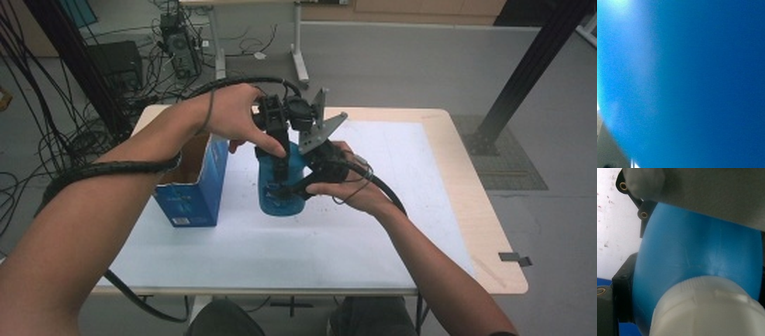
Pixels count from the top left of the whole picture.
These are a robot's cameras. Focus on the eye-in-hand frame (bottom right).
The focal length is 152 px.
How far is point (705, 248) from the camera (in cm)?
6.3
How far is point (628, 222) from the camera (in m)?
0.308
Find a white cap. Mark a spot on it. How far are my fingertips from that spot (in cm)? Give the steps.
Where the fingertips would meet: pixel (686, 261), depth ≈ 11.2 cm
White cap: pixel (712, 308), depth ≈ 4.8 cm
Forward = object depth - fingertip depth = 4.8 - 11.2 = -6.4 cm
Right of the fingertips ≈ 0.2 cm
Down from the fingertips ≈ 1.1 cm
Distance = sqrt(forward^2 + right^2 + down^2) = sqrt((-6.4)^2 + 0.2^2 + 1.1^2) = 6.5 cm
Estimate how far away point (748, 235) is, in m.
0.066
